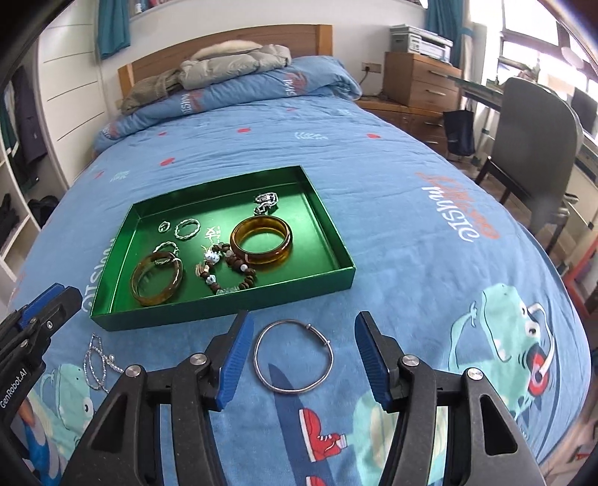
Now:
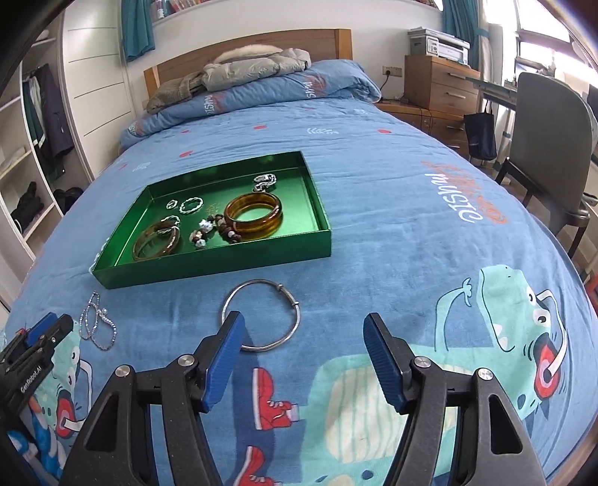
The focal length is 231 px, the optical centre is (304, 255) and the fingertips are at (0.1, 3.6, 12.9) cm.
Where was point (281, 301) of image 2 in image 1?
[312, 340]
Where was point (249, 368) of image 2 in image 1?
[294, 410]
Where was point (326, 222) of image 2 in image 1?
[347, 253]
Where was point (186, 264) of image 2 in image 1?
[201, 307]
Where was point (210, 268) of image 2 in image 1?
[227, 309]
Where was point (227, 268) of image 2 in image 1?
[245, 307]
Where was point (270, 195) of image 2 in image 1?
[276, 219]
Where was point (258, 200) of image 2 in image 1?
[263, 223]
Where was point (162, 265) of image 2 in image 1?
[174, 310]
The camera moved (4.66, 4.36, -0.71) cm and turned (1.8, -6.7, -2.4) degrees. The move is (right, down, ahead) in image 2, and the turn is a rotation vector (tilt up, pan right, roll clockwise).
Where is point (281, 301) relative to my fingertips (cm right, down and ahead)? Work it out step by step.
Match in image 1: (312, 340)
Lens distortion: small
Corrected for the turn = (312, 340) rotated by (-1.8, 6.7, 2.4) degrees = (336, 350)
Shift in x = 336 - 281 = 55 px
Pixels from centre = 336 - 304 = 32 px
Depth = (focal length * move right - pixels from centre * move ahead) / shift = (231 * 4.66 - 32 * (-0.71)) / 55 = (1076.46 - (-22.72)) / 55 = 1099.18 / 55 = 20.0 cm
Right of the camera = (x - centre x) * depth / focal length = (281 - 304) * 20.0 / 231 = -2.0 cm
Down from the camera = (y - centre y) * depth / focal length = (301 - 255) * 20.0 / 231 = 4.0 cm
From the fingertips = (right, down, depth) - fingertips = (-2.0, 4.0, 20.0) - (0.1, 3.6, 12.9) = (-2.1, 0.4, 7.1) cm
Between the fingers? no
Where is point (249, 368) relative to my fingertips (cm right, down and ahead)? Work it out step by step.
Match in image 1: (294, 410)
Lens distortion: large, but it mostly cancels out here
Corrected for the turn = (294, 410) rotated by (-1.8, 6.7, 2.4) degrees = (314, 421)
Shift in x = 314 - 249 = 65 px
Pixels from centre = 314 - 304 = 10 px
Depth = (focal length * move right - pixels from centre * move ahead) / shift = (231 * 4.66 - 10 * (-0.71)) / 65 = (1076.46 - (-7.1)) / 65 = 1083.56 / 65 = 16.7 cm
Right of the camera ~ -4.5 cm
Down from the camera ~ 9.1 cm
From the fingertips = (right, down, depth) - fingertips = (-4.5, 9.1, 16.7) - (0.1, 3.6, 12.9) = (-4.6, 5.5, 3.8) cm
Between the fingers? no
